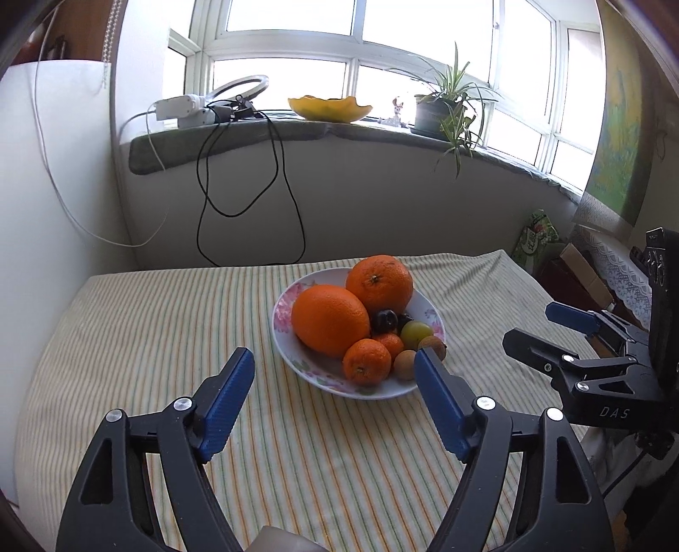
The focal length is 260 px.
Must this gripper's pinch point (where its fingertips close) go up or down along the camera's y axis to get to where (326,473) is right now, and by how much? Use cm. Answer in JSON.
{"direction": "down", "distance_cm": 11.0}

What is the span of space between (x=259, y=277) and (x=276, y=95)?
3.554ft

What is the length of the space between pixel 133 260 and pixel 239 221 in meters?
0.291

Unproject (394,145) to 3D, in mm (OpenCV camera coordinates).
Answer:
(130, -294, 498)

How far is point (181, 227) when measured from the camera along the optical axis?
49.0cm

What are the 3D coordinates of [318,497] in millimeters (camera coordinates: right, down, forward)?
(-11, 157, 142)

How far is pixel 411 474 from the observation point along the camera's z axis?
159mm

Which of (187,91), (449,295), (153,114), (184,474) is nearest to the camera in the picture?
(184,474)

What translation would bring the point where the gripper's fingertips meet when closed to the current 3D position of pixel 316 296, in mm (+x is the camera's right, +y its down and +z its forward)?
(-15, -22, 98)

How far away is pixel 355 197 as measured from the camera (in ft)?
1.826

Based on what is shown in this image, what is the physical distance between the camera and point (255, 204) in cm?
51.0

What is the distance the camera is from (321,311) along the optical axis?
0.724ft

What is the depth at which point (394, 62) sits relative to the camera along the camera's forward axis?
917 mm

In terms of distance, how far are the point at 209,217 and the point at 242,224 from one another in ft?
0.247

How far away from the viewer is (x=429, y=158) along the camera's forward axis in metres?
0.529

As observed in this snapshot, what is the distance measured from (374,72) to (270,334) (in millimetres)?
1320

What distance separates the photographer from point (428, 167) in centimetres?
54.4

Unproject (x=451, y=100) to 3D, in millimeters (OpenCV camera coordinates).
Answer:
(281, -435, 466)

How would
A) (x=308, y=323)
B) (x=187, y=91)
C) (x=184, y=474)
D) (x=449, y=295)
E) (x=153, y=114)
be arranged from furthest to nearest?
1. (x=187, y=91)
2. (x=153, y=114)
3. (x=449, y=295)
4. (x=308, y=323)
5. (x=184, y=474)

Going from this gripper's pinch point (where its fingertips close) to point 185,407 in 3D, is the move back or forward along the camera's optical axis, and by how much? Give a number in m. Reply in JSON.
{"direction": "back", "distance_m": 0.061}

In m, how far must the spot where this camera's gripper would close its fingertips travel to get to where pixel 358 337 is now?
0.093

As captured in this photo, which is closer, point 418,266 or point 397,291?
point 397,291

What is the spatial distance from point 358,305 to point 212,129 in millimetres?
433

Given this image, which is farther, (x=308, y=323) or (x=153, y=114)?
(x=153, y=114)

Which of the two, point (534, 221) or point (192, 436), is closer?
point (192, 436)

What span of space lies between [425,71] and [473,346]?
1.381 meters

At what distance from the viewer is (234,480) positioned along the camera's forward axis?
0.143m
